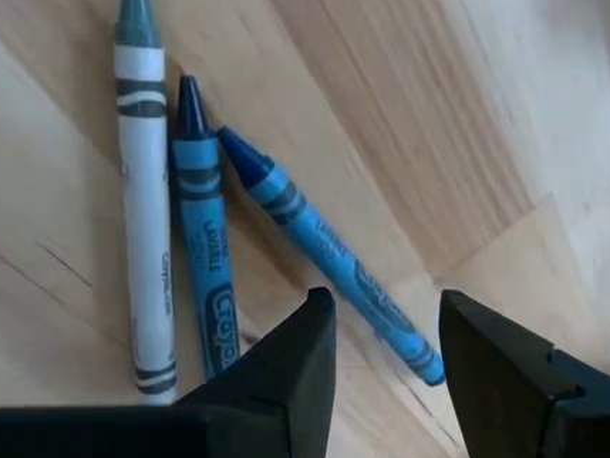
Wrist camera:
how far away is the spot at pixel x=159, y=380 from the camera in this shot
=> It's 4.2 inches away.
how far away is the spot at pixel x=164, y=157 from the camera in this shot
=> It's 3.6 inches away.
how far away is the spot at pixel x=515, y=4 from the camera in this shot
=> It's 4.1 inches away.
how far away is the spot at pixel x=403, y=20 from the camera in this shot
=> It's 3.9 inches away.
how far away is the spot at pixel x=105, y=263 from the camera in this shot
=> It's 4.0 inches away.
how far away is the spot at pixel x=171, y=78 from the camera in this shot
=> It's 3.6 inches away.
